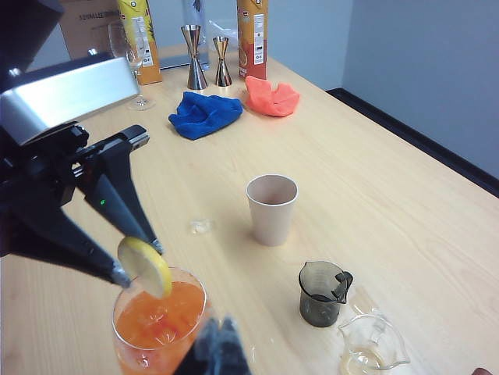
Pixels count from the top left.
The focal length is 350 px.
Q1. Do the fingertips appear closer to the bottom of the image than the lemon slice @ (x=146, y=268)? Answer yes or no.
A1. Yes.

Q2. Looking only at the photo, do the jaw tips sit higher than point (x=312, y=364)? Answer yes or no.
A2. Yes.

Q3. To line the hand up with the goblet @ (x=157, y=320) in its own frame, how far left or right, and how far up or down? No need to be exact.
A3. Move the gripper 3 in to the left and 5 in down.

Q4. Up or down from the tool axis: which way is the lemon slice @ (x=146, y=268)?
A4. Move the gripper down.

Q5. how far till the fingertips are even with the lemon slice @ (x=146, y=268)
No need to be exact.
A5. Around 5 in forward.

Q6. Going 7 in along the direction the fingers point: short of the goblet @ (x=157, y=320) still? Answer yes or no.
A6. No

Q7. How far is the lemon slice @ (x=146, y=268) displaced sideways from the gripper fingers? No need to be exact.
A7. Should be 3 in to the left.

